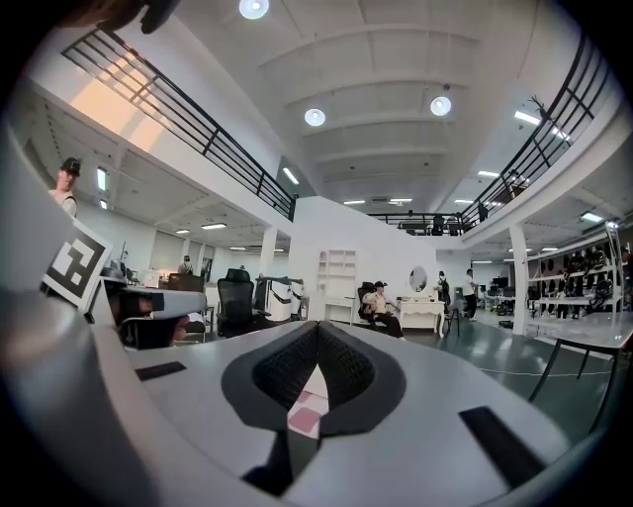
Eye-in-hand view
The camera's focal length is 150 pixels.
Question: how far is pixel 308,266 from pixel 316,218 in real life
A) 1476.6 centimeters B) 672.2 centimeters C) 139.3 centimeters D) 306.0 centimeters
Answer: C)

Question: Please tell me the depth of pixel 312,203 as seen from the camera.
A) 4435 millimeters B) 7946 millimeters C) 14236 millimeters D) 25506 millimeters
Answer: A)

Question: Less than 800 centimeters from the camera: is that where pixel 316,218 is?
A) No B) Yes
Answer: B)

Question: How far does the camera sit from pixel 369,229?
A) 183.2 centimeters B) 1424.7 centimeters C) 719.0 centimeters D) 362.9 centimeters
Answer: D)

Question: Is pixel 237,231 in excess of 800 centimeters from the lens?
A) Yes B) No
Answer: B)

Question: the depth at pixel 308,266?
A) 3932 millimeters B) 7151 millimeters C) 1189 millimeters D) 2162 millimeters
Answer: A)

